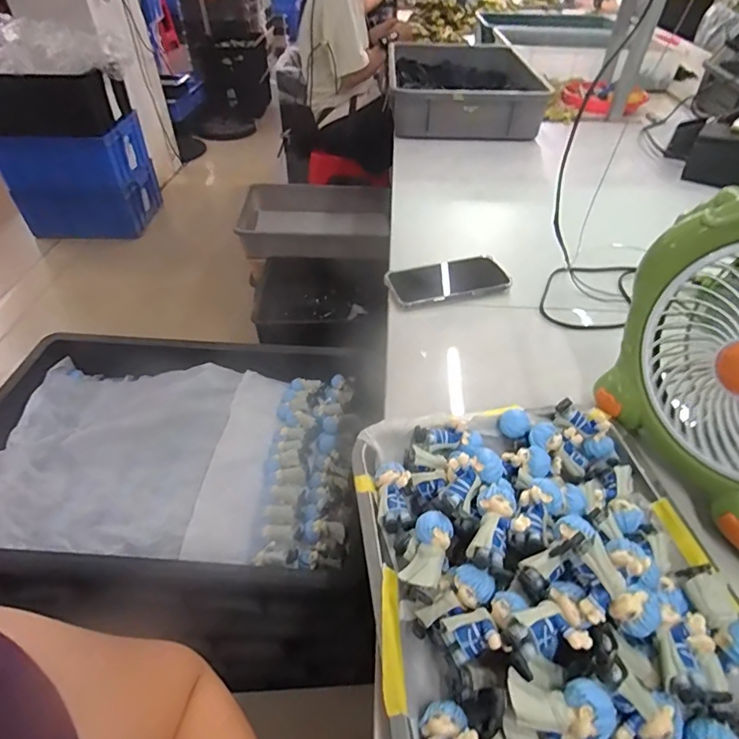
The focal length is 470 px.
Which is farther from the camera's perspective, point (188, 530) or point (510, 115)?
point (510, 115)

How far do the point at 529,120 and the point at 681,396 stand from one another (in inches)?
30.98

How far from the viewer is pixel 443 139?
1.03m

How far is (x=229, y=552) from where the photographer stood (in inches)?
24.09

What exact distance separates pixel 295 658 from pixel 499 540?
0.53 m

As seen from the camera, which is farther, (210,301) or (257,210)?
(210,301)

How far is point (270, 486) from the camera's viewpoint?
2.204 ft

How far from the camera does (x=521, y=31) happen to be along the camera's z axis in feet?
5.15

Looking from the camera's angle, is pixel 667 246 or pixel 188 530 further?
pixel 188 530

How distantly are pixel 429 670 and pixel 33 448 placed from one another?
0.69 m

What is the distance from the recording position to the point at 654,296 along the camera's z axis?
41.2 cm

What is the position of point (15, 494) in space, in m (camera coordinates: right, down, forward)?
(-0.501, 0.177, 0.668)

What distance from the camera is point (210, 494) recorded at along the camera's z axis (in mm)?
663

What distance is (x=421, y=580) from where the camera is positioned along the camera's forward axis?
0.32 metres

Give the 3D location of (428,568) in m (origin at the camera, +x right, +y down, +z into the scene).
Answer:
(0.041, 0.138, 0.327)

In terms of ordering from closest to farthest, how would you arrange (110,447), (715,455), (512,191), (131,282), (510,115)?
(715,455)
(110,447)
(512,191)
(510,115)
(131,282)

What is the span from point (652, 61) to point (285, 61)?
1.44m

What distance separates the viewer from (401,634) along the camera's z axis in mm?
330

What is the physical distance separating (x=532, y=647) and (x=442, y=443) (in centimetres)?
18.1

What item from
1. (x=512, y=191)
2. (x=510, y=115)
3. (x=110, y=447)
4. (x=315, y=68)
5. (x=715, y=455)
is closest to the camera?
(x=715, y=455)

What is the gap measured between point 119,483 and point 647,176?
109.8cm

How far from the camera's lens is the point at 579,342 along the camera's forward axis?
58.3cm

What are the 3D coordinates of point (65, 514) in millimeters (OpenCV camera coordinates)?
(-424, 203, 659)
